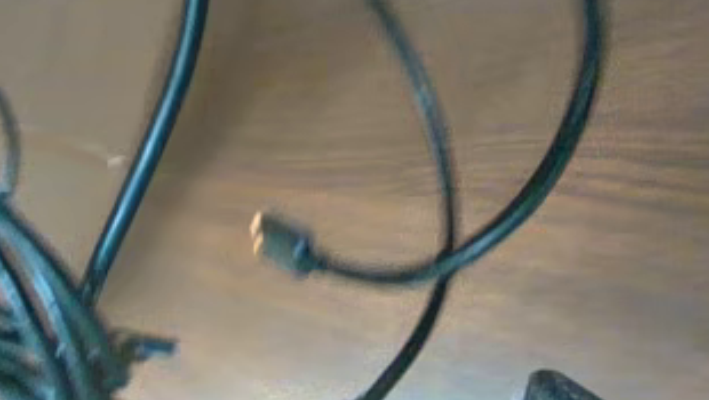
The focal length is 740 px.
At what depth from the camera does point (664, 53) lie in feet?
1.28

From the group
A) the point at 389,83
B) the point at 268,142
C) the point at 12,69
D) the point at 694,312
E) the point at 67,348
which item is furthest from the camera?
the point at 12,69

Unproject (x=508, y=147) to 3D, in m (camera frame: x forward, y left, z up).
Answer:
(0.460, -0.090, 0.032)

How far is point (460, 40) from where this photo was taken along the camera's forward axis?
1.711 feet

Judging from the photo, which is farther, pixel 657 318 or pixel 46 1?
pixel 46 1

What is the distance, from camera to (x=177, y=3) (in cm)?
107.6

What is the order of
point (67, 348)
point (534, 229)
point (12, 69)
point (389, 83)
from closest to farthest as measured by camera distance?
point (67, 348) < point (534, 229) < point (389, 83) < point (12, 69)

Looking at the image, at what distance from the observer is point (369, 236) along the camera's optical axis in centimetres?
54.7

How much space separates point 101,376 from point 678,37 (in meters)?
0.32

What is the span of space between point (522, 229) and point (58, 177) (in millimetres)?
751

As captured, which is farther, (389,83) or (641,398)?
(389,83)

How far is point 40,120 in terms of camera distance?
0.97 meters

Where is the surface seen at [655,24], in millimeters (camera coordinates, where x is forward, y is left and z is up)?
(399, -153, 91)

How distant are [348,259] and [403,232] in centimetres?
6.1

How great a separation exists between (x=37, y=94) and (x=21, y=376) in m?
0.84

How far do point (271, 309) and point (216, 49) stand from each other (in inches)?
15.64

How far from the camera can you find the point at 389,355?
1.627 ft

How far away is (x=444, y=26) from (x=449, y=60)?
0.03 meters

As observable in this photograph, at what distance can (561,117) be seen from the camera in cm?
43.2

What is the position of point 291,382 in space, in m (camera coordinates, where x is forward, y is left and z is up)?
(0.577, 0.050, -0.138)

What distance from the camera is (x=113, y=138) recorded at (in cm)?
103.2

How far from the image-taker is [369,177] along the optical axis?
566 mm

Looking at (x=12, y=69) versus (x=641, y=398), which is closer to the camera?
(x=641, y=398)
